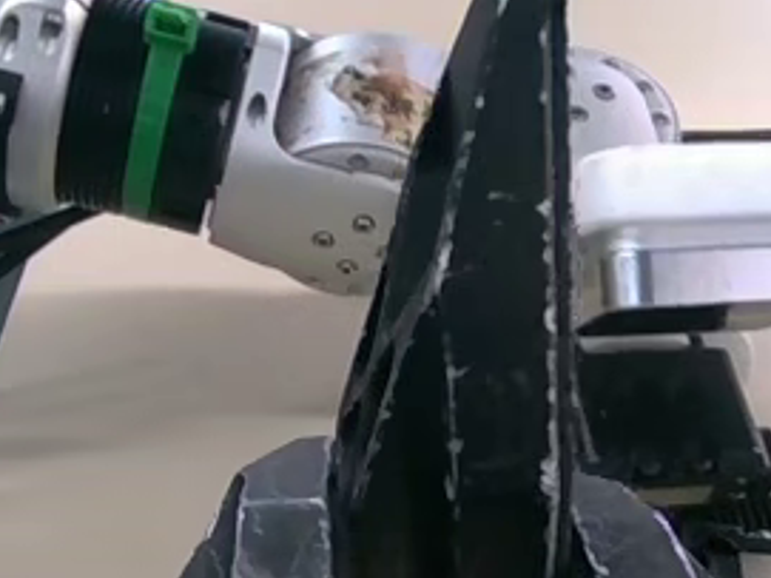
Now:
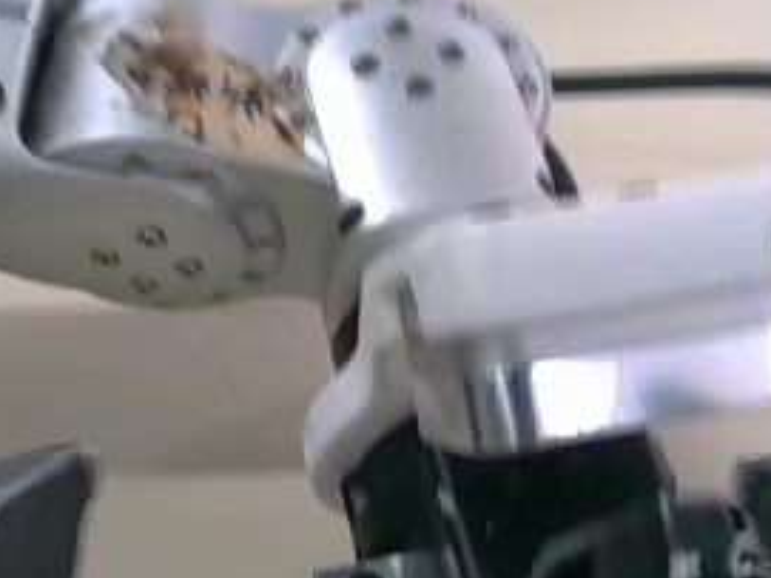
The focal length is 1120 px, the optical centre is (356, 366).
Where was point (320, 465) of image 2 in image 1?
hidden
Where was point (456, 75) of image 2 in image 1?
[606, 105]
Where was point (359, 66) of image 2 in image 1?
hidden
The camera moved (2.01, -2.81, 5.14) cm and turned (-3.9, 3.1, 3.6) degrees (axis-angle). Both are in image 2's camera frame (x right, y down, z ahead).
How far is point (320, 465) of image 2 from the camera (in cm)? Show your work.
Same point in image 1: hidden, so can't triangulate
Depth ≈ 18.9 cm
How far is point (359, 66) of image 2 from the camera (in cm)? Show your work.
Same point in image 1: hidden, so can't triangulate
Depth ≈ 21.7 cm
